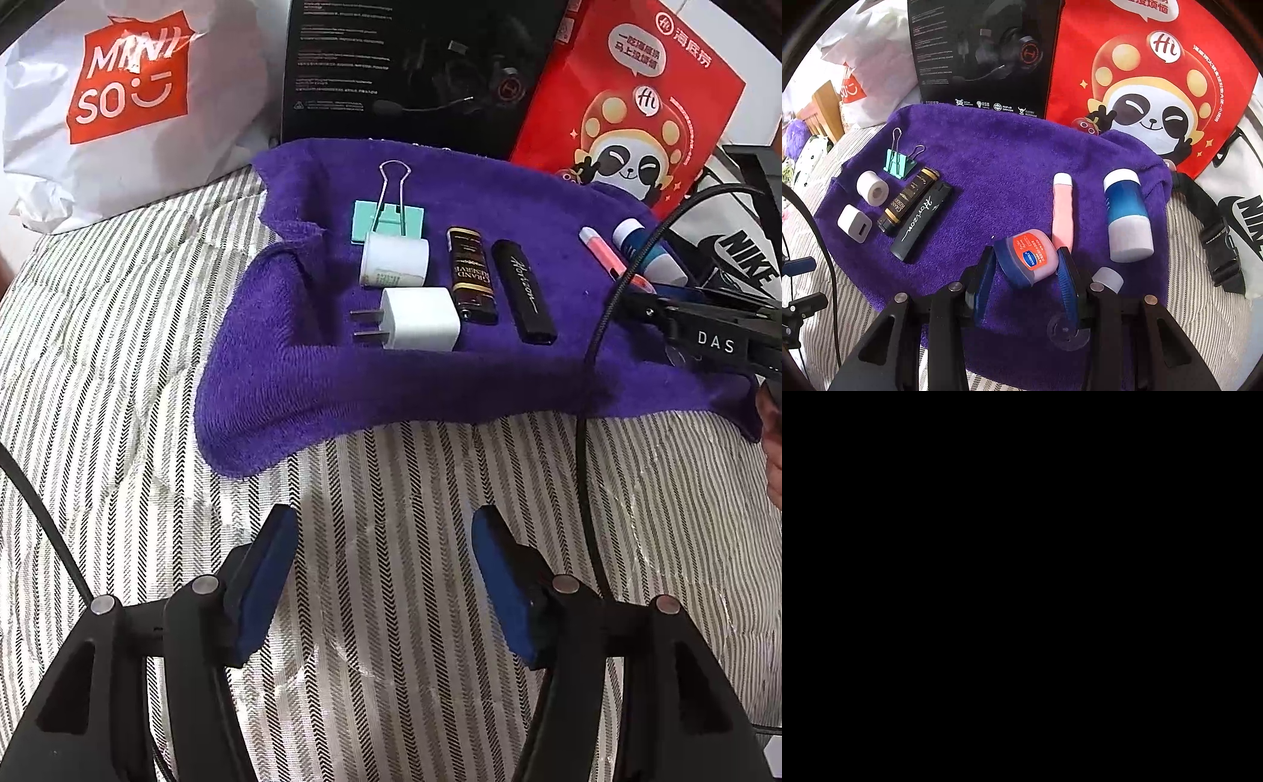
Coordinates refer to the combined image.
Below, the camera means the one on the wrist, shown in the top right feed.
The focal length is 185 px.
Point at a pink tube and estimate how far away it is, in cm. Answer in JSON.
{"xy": [1063, 210], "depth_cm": 14.5}
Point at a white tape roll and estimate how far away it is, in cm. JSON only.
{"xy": [871, 187], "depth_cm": 13.1}
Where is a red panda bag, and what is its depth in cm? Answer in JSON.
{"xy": [1151, 75], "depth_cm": 11.1}
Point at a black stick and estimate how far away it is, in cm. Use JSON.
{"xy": [921, 220], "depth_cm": 13.3}
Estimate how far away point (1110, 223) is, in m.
0.134
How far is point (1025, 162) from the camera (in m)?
0.182
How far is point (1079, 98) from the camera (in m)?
0.164
